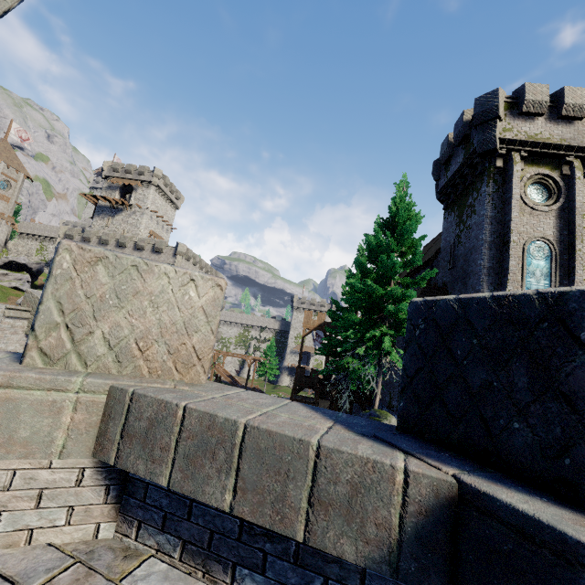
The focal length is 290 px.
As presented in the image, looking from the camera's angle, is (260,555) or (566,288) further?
(260,555)

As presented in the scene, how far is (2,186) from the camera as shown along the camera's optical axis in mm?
49719

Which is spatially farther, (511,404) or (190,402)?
(190,402)

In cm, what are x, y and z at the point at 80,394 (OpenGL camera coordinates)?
(-148, -71, -204)

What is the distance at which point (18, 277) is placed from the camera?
160 feet

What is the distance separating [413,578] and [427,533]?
20 centimetres

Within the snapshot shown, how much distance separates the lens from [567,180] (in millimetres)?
17078

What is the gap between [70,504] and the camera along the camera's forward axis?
1.98 metres

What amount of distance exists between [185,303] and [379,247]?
1418 cm

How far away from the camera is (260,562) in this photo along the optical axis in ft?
5.81

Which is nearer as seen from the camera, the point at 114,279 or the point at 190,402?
the point at 190,402

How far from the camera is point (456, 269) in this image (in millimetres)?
19625

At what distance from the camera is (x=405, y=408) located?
2143 millimetres

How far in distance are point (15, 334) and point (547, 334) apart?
19896 mm

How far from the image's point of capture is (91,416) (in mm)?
2055

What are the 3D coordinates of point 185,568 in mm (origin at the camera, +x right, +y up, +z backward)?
(-693, -1779, -1888)

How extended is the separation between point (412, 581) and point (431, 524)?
0.87 ft

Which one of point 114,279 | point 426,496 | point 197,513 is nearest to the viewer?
point 426,496

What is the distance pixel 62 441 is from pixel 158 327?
38.6 inches

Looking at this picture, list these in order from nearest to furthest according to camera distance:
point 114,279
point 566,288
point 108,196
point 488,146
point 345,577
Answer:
point 566,288, point 345,577, point 114,279, point 488,146, point 108,196

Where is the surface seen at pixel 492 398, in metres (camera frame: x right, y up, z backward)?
(1.13, -0.60, -1.65)

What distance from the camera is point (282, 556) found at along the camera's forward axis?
1.75 meters

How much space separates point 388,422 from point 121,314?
14039 millimetres
